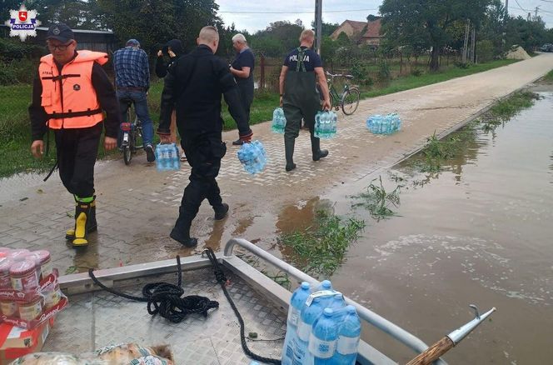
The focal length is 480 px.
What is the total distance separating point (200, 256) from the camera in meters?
3.54

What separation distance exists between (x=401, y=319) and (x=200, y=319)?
61.6 inches

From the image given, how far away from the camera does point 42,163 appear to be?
7871 mm

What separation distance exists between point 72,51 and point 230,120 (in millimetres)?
7465

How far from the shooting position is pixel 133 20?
28734 millimetres

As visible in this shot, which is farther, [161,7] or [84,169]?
[161,7]

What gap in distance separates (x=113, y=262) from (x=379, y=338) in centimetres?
253

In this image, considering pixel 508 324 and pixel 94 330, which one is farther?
pixel 508 324

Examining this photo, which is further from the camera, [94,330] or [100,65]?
[100,65]

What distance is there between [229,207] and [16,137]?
5.73 meters

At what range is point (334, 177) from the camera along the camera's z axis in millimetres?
7406

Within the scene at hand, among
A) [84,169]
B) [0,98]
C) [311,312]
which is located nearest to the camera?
[311,312]

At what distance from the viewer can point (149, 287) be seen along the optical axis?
3.20m

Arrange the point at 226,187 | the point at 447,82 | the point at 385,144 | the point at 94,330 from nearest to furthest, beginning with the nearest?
the point at 94,330, the point at 226,187, the point at 385,144, the point at 447,82

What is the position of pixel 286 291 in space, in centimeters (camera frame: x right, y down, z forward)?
(7, 68, 305)

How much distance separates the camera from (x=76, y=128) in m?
4.53

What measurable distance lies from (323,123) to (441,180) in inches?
80.3

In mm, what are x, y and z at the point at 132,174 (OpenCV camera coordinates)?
(-2234, -122, 7492)

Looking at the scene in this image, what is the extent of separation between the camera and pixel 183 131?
4797 mm

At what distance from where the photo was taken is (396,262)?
4.54 metres

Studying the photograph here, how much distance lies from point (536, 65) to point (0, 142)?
44.2 meters

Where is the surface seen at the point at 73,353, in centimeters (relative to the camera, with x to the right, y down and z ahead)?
(-105, 88, 251)

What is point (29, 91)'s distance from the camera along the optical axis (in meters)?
16.7
